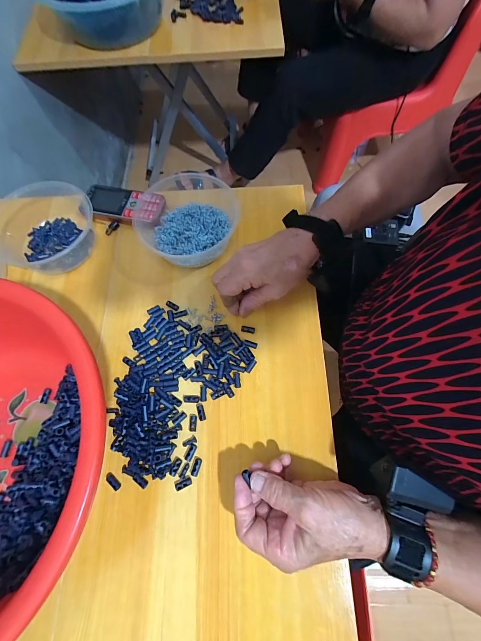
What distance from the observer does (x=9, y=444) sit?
34.9 centimetres

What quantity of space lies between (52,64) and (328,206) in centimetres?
75.0

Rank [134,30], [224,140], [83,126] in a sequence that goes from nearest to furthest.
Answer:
[134,30], [83,126], [224,140]

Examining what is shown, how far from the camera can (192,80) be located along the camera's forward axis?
105.8 centimetres

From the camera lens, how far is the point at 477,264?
21.8 cm

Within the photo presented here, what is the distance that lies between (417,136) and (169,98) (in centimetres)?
86.3

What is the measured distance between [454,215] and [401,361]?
0.149 metres

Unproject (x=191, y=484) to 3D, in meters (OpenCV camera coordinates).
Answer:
(-0.055, 0.186, 0.320)

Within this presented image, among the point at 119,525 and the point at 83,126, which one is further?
the point at 83,126

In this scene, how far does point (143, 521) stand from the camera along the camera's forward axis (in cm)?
31.2

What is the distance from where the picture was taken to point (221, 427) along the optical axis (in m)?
0.343

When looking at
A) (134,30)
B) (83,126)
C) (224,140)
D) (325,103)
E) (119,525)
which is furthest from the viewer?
(224,140)

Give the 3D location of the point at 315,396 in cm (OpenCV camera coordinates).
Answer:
(9.3, 9.6, 35.1)

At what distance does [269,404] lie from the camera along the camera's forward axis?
35.1 cm

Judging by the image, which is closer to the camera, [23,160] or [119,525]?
[119,525]

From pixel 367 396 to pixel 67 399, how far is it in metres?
0.375

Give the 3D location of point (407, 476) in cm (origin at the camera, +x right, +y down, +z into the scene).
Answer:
(14.8, 13.9, 24.6)

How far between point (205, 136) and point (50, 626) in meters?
1.195

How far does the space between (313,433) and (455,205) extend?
277 millimetres

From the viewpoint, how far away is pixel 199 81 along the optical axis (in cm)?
108.9

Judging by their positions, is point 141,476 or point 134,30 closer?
point 141,476

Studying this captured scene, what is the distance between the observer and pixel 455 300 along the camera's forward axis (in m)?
0.229

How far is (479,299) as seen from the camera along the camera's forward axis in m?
0.212
